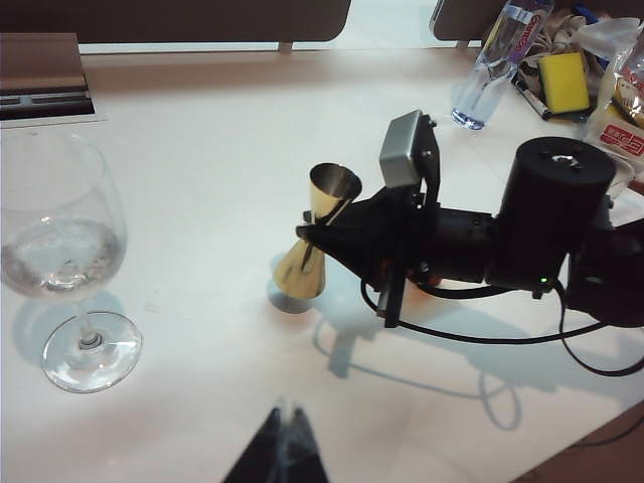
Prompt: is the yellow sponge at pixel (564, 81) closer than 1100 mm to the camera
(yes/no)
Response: Yes.

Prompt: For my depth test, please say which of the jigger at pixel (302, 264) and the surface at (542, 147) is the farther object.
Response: The jigger at pixel (302, 264).

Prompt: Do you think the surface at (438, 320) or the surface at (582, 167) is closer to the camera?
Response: The surface at (582, 167).

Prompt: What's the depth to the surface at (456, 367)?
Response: 454 mm.

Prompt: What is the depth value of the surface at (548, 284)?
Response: 338 mm.

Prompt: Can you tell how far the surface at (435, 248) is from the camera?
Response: 348 mm.

